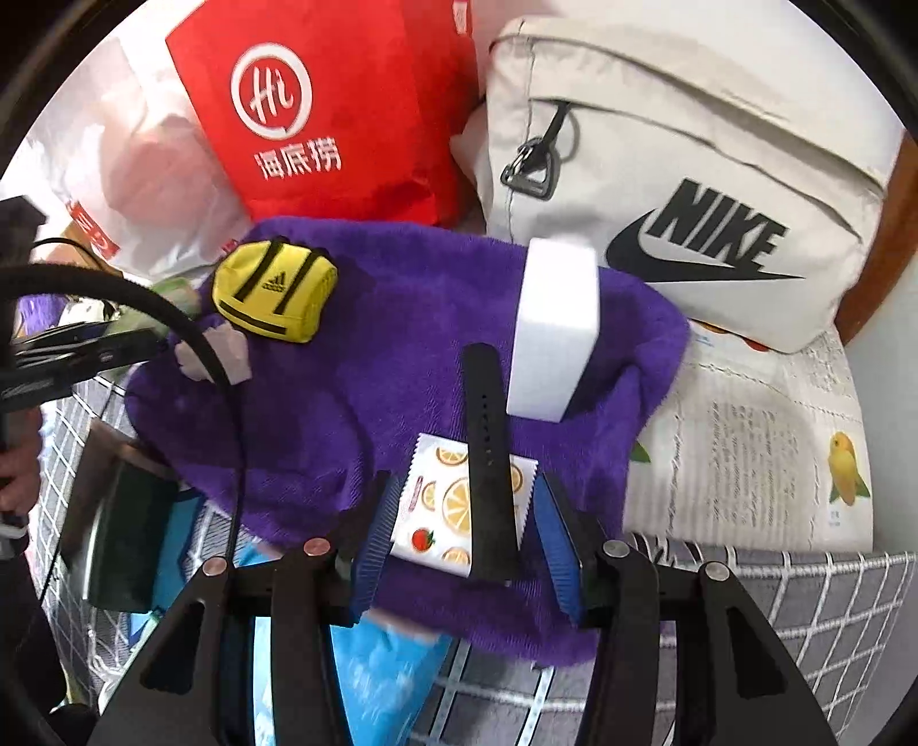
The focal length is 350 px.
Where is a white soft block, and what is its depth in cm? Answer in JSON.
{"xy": [556, 335], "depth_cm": 12.6}
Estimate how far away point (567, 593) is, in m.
0.074
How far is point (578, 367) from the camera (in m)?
0.137
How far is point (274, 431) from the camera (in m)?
0.190
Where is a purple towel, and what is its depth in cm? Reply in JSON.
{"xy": [339, 407], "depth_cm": 19.7}
